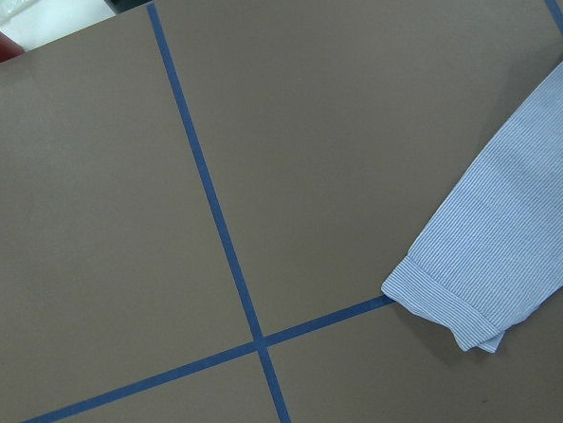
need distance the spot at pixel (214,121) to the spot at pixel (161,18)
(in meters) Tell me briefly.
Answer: Somewhere around 0.140 metres.
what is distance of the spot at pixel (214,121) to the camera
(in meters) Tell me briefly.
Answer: 0.475 metres or so.
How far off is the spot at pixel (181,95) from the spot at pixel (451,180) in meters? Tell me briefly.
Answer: Estimated: 0.298 metres.
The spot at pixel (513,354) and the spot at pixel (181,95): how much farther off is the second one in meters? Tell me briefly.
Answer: Looks like 0.081 metres.
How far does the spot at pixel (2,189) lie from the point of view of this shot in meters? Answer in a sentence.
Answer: Its depth is about 0.495 metres.
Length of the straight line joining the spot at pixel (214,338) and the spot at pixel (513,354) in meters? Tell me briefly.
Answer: Straight line: 0.285 metres.
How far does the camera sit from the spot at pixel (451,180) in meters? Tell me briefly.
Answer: Depth: 0.435 metres.
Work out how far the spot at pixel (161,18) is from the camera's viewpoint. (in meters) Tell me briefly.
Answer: Estimated at 0.501 metres.
